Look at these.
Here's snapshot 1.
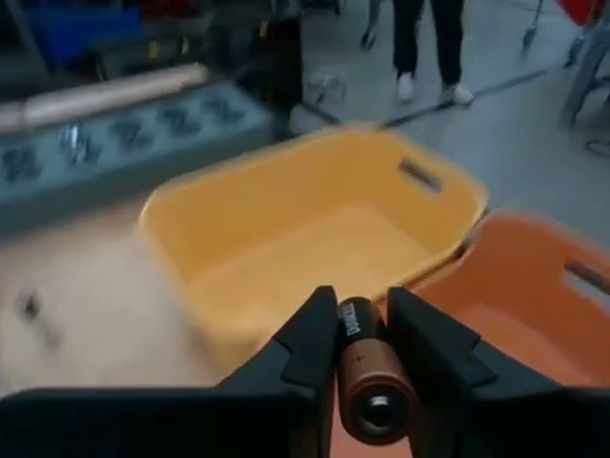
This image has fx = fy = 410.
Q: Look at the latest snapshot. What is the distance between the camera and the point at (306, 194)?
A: From where the picture was taken, the point at (306, 194) is about 0.4 meters away.
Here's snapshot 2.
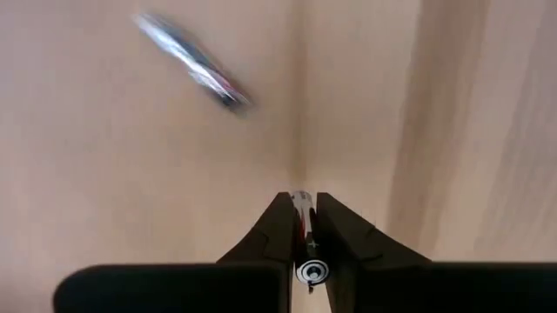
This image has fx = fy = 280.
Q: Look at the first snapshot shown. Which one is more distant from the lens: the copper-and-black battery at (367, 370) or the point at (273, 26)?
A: Checking the copper-and-black battery at (367, 370) against the point at (273, 26), the farther from the camera turns out to be the point at (273, 26).
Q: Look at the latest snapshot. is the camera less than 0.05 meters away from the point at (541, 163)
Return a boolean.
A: false
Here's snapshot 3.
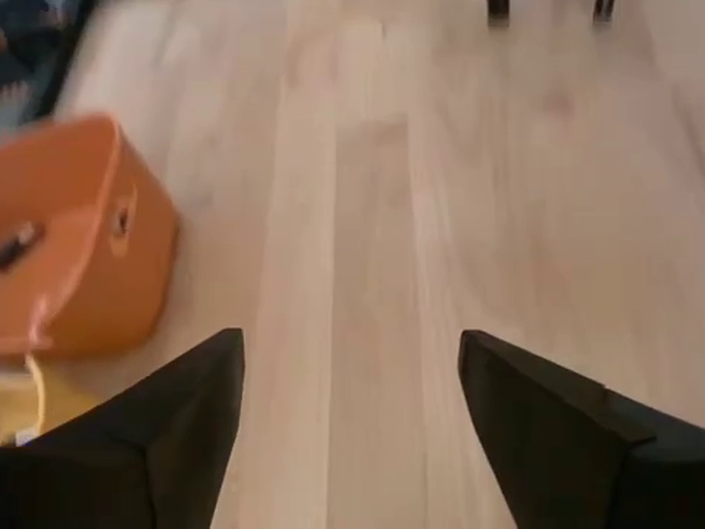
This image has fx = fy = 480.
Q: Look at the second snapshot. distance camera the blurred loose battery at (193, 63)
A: The image puts the blurred loose battery at (193, 63) at a depth of 0.1 meters.
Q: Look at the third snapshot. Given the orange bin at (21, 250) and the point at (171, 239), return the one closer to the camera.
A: For the orange bin at (21, 250) versus the point at (171, 239), closer to the camera is the point at (171, 239).
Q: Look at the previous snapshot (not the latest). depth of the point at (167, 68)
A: The distance from the camera to the point at (167, 68) is 0.1 meters.
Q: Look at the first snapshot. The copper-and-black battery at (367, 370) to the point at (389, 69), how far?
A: Going straight from the copper-and-black battery at (367, 370) to the point at (389, 69) covers 3.2 meters.
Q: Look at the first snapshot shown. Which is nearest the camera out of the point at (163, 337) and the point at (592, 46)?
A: The point at (163, 337) and the point at (592, 46) differ in depth, and the closer of them is the point at (163, 337).
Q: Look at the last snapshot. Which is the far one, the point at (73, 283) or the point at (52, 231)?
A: Looking at the point at (73, 283) and the point at (52, 231), the one further back is the point at (52, 231).
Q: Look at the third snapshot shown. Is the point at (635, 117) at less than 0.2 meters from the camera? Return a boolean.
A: false
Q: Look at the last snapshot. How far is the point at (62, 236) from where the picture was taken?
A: The point at (62, 236) lies at roughly 0.4 meters from the camera.
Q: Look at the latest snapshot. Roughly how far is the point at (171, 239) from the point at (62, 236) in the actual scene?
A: Measured in 3D, the distance from the point at (171, 239) to the point at (62, 236) is 0.1 meters.
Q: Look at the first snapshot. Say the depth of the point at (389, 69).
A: Relative to the camera, the point at (389, 69) sits at a depth of 3.0 meters.
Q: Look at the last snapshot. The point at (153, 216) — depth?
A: The point at (153, 216) sits 0.3 meters from the camera.
